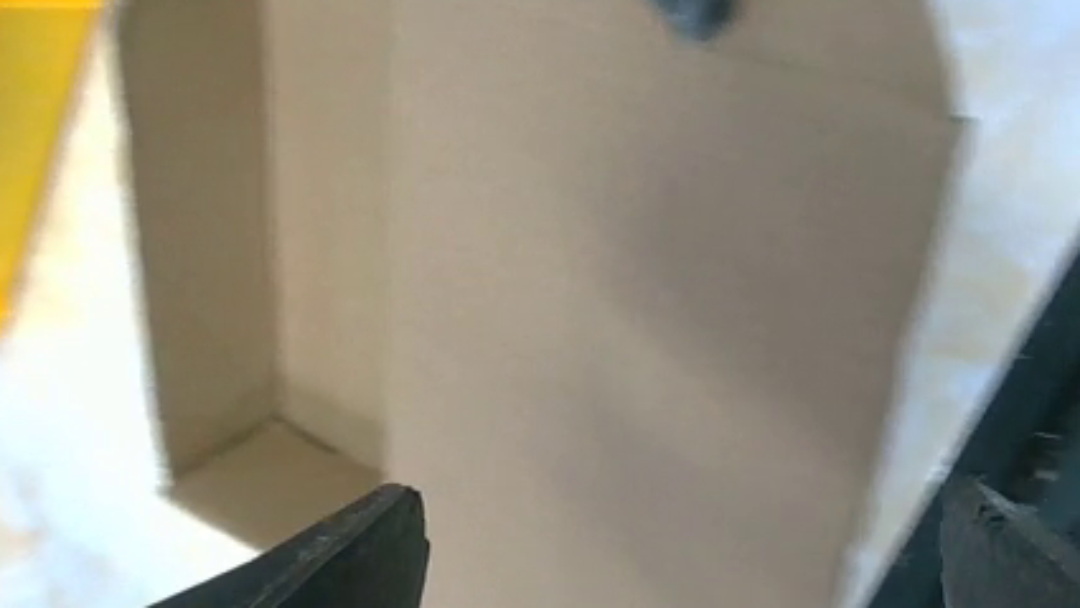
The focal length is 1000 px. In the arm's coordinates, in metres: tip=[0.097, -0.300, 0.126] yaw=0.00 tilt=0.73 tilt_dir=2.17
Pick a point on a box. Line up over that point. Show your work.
Box: at (519, 253)
Where the gripper would land: (734, 463)
Gap right in the picture ~ -0.049 m
Gap up in the picture ~ 0.030 m
Picture right, in the arm's axes = (cos(yaw), sin(yaw)) = (cos(0.00), sin(0.00)) = (1.000, 0.000)
Picture up, in the arm's axes = (-sin(yaw), cos(yaw)) = (0.000, 1.000)
Move = gap right * picture right + gap up * picture up = -0.049 * (1.000, 0.000) + 0.030 * (0.000, 1.000) = (-0.049, 0.030) m
New position = tip + move = (0.097, -0.300) + (-0.049, 0.030) = (0.048, -0.270) m
Distance to move = sqrt((-0.049)**2 + 0.030**2) = 0.057 m
Lined up to begin with (within 0.02 m)? 0.057 >= 0.02, so no
